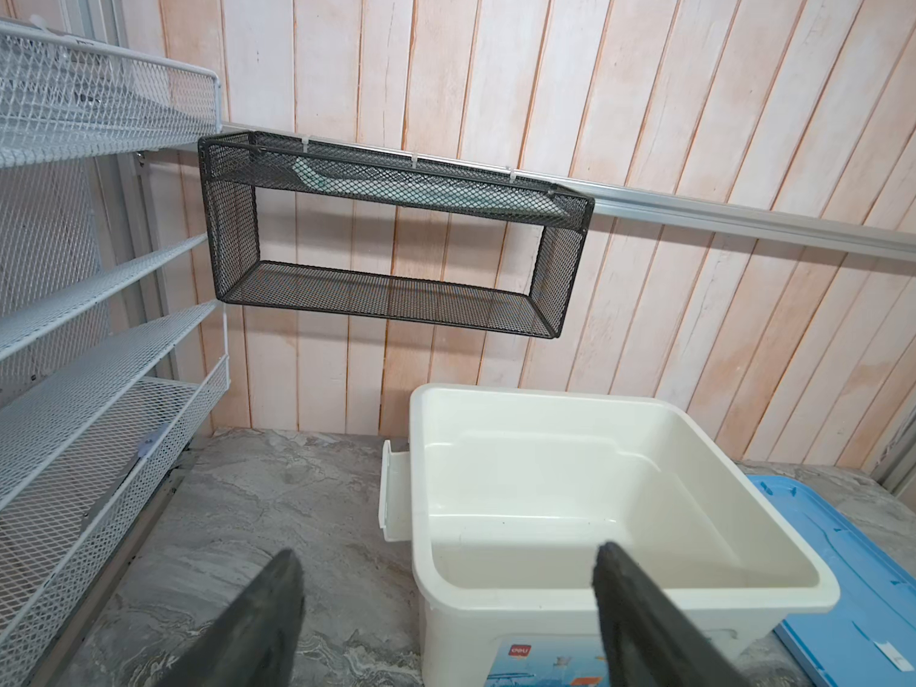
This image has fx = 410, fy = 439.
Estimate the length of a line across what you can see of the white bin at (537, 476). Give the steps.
Physical span ~ 34.2 cm
Edge pixels: (386, 535), (799, 535)
Span in the image = 799 - 386 = 413 px
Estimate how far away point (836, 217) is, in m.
0.550
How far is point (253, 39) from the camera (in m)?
0.416
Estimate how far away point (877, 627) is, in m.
0.468
